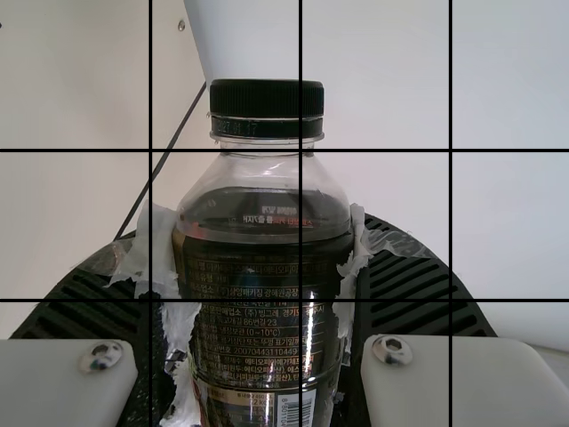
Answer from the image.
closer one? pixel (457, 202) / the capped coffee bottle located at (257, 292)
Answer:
the capped coffee bottle located at (257, 292)
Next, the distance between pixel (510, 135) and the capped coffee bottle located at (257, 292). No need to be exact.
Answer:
523 mm
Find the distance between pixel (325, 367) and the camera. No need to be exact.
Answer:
106 mm
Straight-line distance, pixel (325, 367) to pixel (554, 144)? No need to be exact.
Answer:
528 mm
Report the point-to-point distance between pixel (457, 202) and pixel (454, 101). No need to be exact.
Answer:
238 mm
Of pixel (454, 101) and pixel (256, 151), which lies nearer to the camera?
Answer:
pixel (256, 151)
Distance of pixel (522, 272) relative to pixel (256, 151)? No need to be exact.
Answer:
864 mm
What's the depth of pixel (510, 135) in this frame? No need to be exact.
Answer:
484 mm
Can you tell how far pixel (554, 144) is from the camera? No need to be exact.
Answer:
470 mm
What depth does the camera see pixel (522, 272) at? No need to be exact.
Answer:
762 mm
